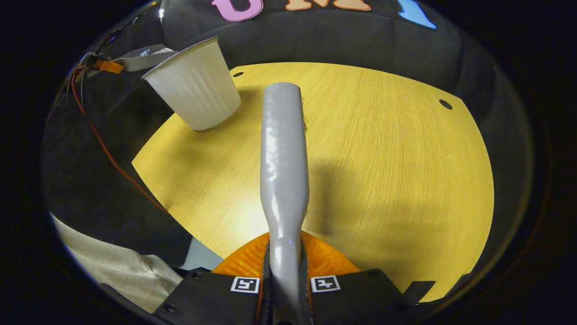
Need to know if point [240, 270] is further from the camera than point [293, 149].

no

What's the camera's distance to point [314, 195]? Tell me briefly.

From the lens, point [314, 195] is about 22.5 cm away.

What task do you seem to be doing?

I seem to be handling a long grey object above a wooden table, though the goal isn't clear.

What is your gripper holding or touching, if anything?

A long, smooth grey object

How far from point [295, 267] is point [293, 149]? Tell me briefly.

The 3D distance between point [293, 149] and point [295, 267] comes to 8.3 cm.

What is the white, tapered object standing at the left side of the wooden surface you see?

A white cup

